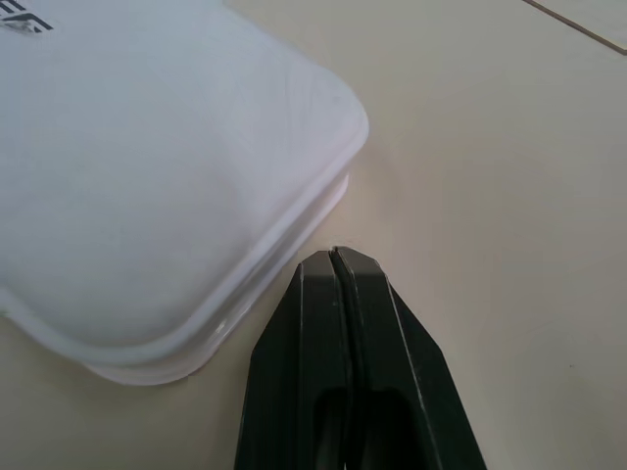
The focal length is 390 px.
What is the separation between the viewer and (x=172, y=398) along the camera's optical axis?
8.1cm

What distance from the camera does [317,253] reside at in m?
0.07

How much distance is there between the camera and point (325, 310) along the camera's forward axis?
65mm

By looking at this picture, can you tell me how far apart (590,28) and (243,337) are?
0.736 feet

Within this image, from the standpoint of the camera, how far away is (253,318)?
8.5cm

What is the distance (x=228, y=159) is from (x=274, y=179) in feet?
0.04

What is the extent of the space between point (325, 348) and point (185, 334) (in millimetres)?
28

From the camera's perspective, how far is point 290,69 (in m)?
0.10

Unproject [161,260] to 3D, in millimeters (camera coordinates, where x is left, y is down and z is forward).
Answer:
(27, 5, 72)

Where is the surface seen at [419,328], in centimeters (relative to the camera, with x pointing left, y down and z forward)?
(-1.9, 1.6, 6.5)

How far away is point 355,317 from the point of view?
0.210 ft

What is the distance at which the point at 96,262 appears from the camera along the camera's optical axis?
6.9 cm

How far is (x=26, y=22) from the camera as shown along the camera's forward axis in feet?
0.30

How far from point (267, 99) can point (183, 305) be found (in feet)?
0.17

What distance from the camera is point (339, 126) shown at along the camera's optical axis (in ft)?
0.31

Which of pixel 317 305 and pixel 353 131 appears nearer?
pixel 317 305

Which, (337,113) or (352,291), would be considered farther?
(337,113)

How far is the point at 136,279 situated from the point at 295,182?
0.04 m

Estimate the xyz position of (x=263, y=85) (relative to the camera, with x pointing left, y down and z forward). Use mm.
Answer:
(11, -36, 92)
